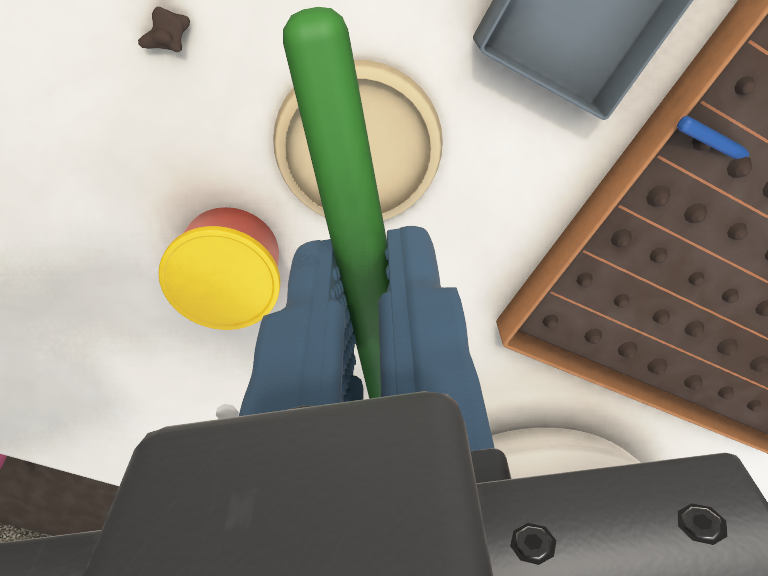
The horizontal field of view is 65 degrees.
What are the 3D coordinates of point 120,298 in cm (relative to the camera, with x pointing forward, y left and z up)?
(66.4, 29.0, -1.2)

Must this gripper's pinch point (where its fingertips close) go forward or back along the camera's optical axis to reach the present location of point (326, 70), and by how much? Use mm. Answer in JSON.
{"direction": "back", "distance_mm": 41}

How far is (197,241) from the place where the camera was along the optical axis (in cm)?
55.4

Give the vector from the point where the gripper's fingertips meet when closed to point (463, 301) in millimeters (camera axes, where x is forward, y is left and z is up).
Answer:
(519, -93, -18)

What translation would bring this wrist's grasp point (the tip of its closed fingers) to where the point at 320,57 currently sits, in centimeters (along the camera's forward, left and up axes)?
(-4.3, 0.8, 4.2)

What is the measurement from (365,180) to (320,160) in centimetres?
1.1

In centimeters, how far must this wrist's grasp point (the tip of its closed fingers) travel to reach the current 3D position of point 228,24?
43.5

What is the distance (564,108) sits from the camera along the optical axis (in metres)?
0.558

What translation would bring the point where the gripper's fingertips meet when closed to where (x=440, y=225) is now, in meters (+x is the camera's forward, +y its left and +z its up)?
(0.464, -0.062, 0.062)

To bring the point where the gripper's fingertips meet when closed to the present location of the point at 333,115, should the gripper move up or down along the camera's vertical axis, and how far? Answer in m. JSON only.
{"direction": "up", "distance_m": 0.032}

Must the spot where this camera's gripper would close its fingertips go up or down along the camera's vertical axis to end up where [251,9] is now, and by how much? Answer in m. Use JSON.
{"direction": "up", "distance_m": 0.231}

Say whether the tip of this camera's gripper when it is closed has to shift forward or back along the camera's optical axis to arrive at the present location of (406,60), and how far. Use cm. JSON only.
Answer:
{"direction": "forward", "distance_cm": 37.2}

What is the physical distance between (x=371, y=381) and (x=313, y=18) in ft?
0.300

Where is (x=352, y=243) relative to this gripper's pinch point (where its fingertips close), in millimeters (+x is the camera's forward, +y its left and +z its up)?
(-20, 4, 8)

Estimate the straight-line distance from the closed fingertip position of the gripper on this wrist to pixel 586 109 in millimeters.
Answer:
423

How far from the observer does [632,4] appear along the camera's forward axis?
1.659ft

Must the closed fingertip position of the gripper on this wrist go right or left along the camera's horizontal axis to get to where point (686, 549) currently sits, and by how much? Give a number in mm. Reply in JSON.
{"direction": "right", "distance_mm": 35}

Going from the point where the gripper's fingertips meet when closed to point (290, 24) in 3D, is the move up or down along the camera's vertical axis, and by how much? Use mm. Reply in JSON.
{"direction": "up", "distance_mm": 48}

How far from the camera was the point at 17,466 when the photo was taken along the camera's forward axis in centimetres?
191.5
